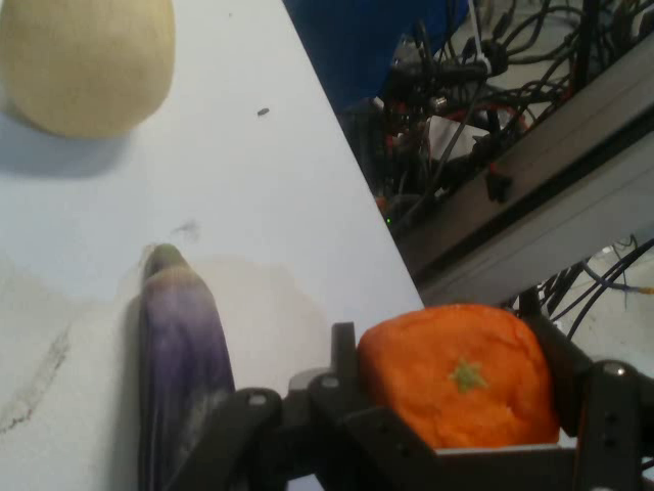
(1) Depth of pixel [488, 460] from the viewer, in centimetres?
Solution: Around 11.1 cm
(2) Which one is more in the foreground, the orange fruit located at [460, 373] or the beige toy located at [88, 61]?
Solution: The orange fruit
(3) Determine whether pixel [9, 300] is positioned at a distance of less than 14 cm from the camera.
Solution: No
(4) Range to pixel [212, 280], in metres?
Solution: Around 0.275 m
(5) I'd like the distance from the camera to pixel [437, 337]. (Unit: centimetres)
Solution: Around 15.7 cm
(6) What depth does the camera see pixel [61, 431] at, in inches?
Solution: Around 8.7 in
